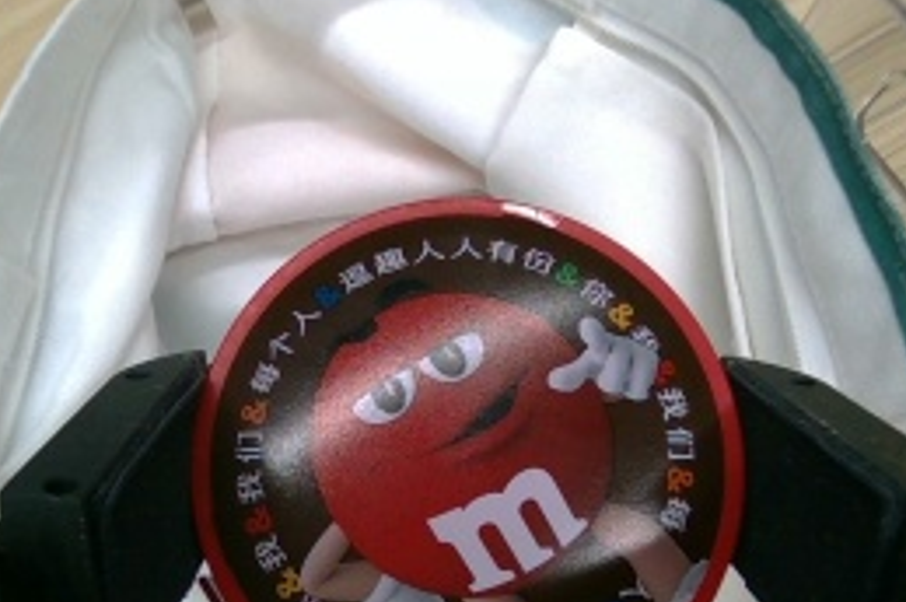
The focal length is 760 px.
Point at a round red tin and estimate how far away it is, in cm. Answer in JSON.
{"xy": [463, 467], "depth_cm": 7.8}
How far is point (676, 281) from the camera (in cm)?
22.0
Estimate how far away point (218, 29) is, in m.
0.25
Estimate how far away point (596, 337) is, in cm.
7.9
